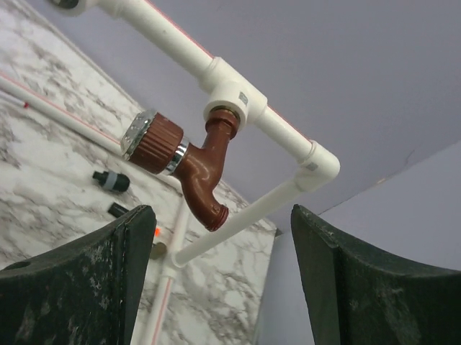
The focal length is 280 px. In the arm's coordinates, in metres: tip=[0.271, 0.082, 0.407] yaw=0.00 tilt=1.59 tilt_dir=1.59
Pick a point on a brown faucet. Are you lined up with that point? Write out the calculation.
Brown faucet: at (155, 145)
Spot straight below the gripper: (40, 341)
Offset right in the image ≈ -0.037 m (measured in the arm's xy plane; from this camera angle, the point appears right of the landing spot)
Offset up in the image ≈ 0.042 m
Image right, in the arm's axes = (cos(yaw), sin(yaw)) = (cos(0.00), sin(0.00)) = (1.000, 0.000)
Image up, in the arm's axes = (-sin(yaw), cos(yaw)) = (0.000, 1.000)
Move = offset right * image right + offset up * image up = -0.037 * (1.000, 0.000) + 0.042 * (0.000, 1.000) = (-0.037, 0.042) m
Goal = tip + move = (0.271, 0.082) + (-0.037, 0.042) = (0.234, 0.124) m
Distance to move = sqrt((-0.037)^2 + 0.042^2) = 0.056 m
Lined up (within 0.02 m)? 0.056 >= 0.02, so no
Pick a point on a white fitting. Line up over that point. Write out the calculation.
White fitting: at (229, 95)
Spot straight below the gripper: (40, 341)
Offset right in the image ≈ 0.006 m
Offset up in the image ≈ 0.120 m
Image right, in the arm's axes = (cos(yaw), sin(yaw)) = (cos(0.00), sin(0.00)) = (1.000, 0.000)
Image up, in the arm's axes = (-sin(yaw), cos(yaw)) = (0.000, 1.000)
Move = offset right * image right + offset up * image up = 0.006 * (1.000, 0.000) + 0.120 * (0.000, 1.000) = (0.006, 0.120) m
Goal = tip + move = (0.271, 0.082) + (0.006, 0.120) = (0.277, 0.202) m
Distance to move = sqrt(0.006^2 + 0.120^2) = 0.120 m
Lined up to begin with (within 0.02 m)? 0.120 >= 0.02, so no
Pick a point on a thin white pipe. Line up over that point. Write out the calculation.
Thin white pipe: at (168, 274)
Spot straight below the gripper: (40, 341)
Offset right in the image ≈ 0.164 m
Offset up in the image ≈ 0.128 m
Image right, in the arm's axes = (cos(yaw), sin(yaw)) = (cos(0.00), sin(0.00)) = (1.000, 0.000)
Image up, in the arm's axes = (-sin(yaw), cos(yaw)) = (0.000, 1.000)
Move = offset right * image right + offset up * image up = 0.164 * (1.000, 0.000) + 0.128 * (0.000, 1.000) = (0.164, 0.128) m
Goal = tip + move = (0.271, 0.082) + (0.164, 0.128) = (0.435, 0.210) m
Distance to move = sqrt(0.164^2 + 0.128^2) = 0.208 m
Lined up to begin with (within 0.02 m)? 0.208 >= 0.02, so no
